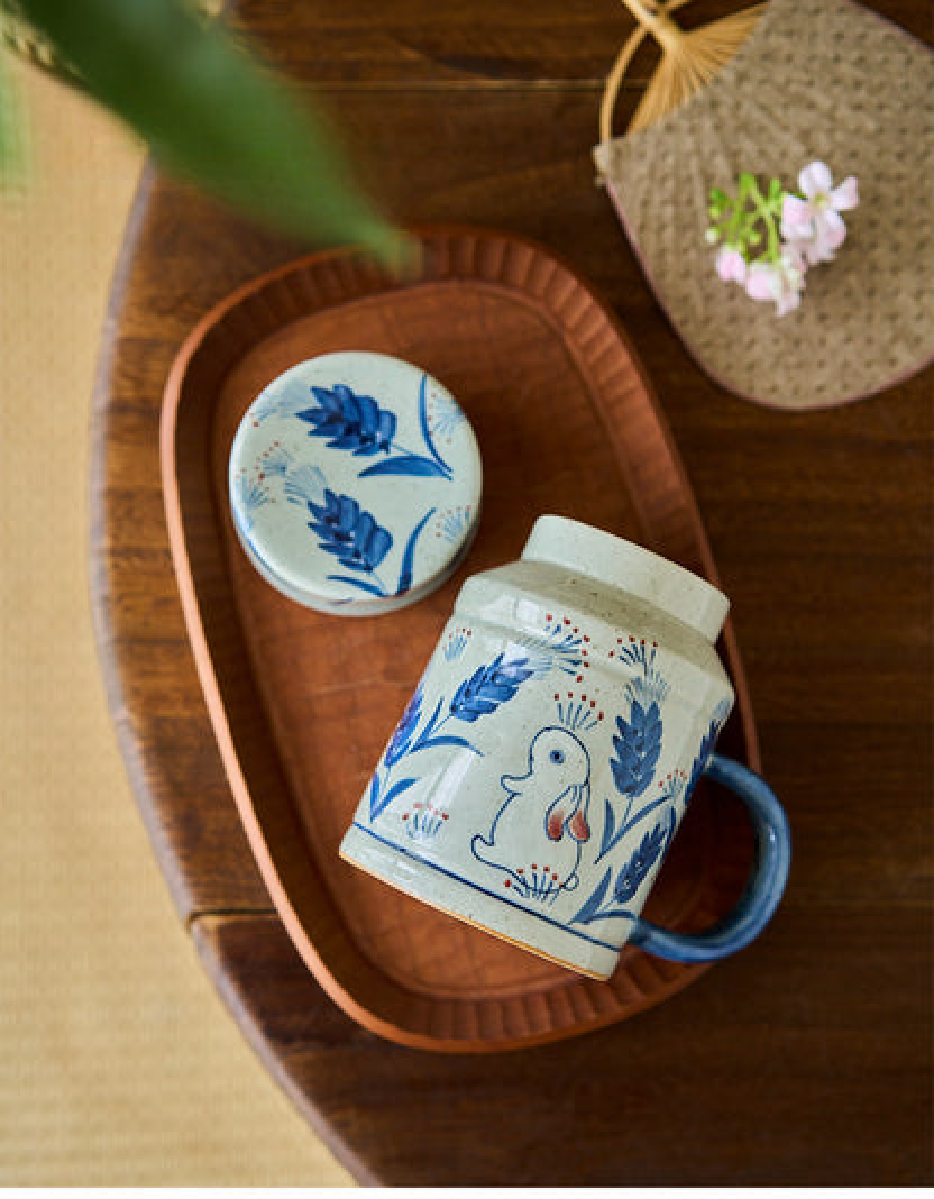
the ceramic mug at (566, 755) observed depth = 41.8 cm.
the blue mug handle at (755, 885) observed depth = 45.5 cm.
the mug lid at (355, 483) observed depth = 48.1 cm.
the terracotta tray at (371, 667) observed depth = 49.9 cm.
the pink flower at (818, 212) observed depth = 49.8 cm.
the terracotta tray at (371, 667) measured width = 18.2 cm.
